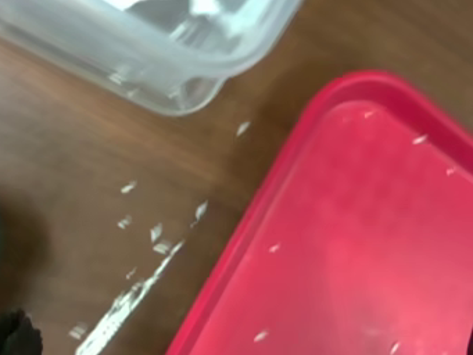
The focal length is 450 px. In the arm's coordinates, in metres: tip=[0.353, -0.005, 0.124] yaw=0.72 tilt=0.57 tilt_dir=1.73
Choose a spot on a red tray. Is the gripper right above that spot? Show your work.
Red tray: pixel (397, 235)
Spot straight below the gripper: (163, 243)
Gap right in the picture: about 0.137 m
Gap up in the picture: about 0.000 m
Picture right, in the arm's axes = (cos(yaw), sin(yaw)) = (cos(0.72), sin(0.72)) = (0.752, 0.659)
Picture up, in the arm's axes = (-sin(yaw), cos(yaw)) = (-0.659, 0.752)
Move = gap right * picture right + gap up * picture up = 0.137 * (0.752, 0.659) + 0.000 * (-0.659, 0.752) = (0.103, 0.090) m
Goal = tip + move = (0.353, -0.005) + (0.103, 0.090) = (0.456, 0.085) m
Length of the move = sqrt(0.103^2 + 0.090^2) = 0.137 m
Lined up (within 0.02 m)? 0.137 >= 0.02, so no
